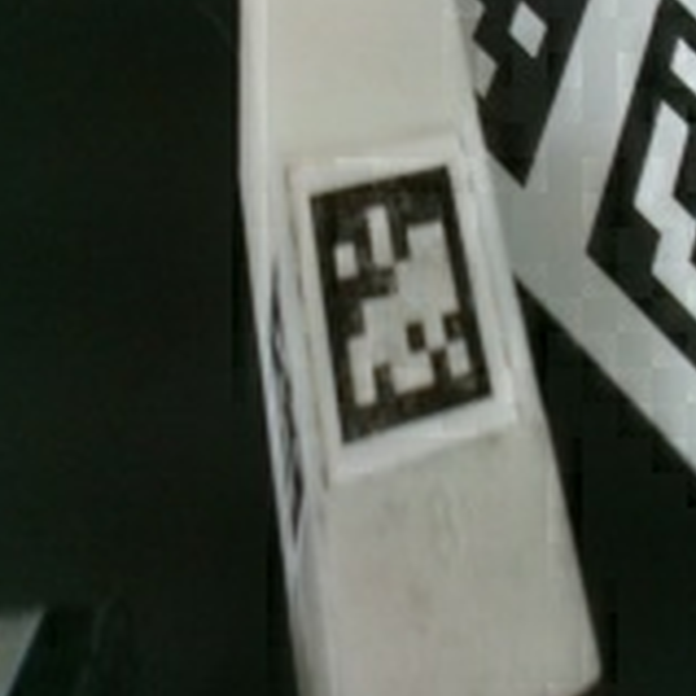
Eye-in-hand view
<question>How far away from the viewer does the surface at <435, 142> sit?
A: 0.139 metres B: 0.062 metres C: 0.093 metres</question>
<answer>C</answer>
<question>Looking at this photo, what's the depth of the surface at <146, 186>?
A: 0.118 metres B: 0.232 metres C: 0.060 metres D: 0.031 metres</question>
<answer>A</answer>
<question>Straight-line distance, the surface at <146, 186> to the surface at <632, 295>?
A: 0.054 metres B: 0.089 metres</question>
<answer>B</answer>
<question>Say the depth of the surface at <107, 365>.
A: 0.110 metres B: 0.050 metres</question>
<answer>A</answer>
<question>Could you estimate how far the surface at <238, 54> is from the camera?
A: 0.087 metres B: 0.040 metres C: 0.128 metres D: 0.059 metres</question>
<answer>C</answer>
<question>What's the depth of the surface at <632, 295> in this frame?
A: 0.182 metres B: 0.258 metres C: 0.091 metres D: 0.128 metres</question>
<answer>D</answer>
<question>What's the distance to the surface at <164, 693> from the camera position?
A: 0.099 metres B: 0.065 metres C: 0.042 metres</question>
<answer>A</answer>
